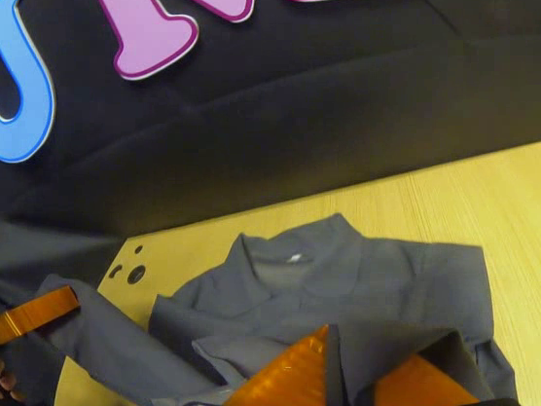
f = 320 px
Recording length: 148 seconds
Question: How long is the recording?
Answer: 148 seconds

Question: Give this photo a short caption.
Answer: Grey collared garment on a pale wooden surface

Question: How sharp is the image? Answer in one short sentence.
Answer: The image is a little soft, with fine detail somewhat blurred.

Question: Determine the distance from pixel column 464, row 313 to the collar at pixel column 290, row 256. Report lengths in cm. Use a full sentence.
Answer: The real-world distance between pixel column 464, row 313 and the collar at pixel column 290, row 256 is approximately 25 cm.

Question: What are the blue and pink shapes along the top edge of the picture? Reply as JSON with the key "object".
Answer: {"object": "large letters"}

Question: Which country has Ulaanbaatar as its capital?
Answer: Mongolia

